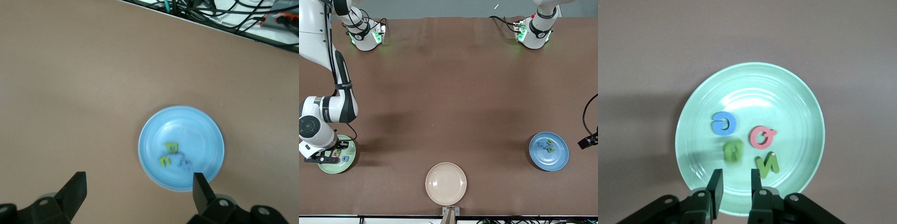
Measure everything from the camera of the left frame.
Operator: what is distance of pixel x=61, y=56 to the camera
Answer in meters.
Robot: I'd say 0.49 meters.
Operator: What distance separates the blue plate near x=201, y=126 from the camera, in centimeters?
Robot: That's 43 centimeters.
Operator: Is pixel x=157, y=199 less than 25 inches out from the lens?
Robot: Yes
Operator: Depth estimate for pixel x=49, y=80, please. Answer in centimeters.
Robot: It's about 50 centimeters away.
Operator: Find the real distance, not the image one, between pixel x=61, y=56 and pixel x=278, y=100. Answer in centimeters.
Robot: It comes to 56 centimeters.
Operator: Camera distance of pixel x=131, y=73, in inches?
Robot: About 18 inches.
